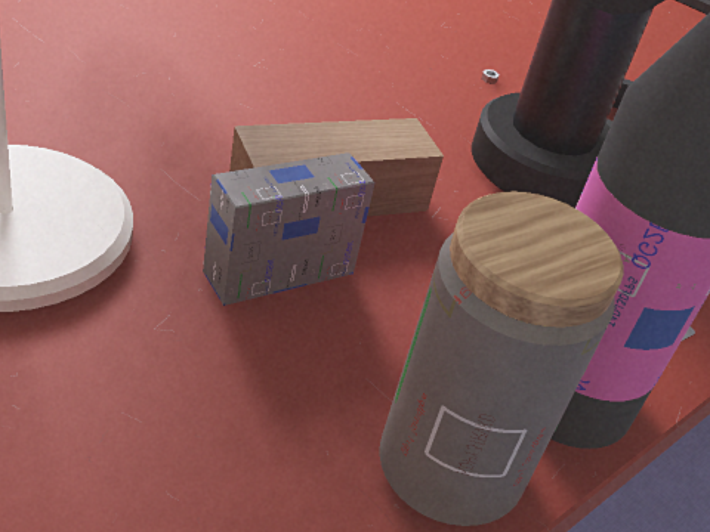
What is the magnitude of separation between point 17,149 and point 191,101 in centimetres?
14.5

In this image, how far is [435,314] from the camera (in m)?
0.367

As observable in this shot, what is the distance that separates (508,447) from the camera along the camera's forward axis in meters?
0.383

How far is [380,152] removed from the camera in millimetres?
573

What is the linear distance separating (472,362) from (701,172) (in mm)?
123

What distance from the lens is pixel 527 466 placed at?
0.403m

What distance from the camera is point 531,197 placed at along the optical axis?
0.379 meters

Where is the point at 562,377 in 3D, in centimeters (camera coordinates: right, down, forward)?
(8.4, 4.5, 35.9)

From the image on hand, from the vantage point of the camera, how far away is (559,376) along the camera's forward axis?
35.7 centimetres

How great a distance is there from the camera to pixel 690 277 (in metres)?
0.396

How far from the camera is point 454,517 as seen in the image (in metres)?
0.418

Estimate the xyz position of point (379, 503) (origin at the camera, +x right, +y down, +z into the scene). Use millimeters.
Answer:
(12, 114, 431)

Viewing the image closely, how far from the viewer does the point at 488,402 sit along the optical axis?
1.198ft

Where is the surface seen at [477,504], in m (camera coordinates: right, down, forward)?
(0.056, 0.110, 0.411)
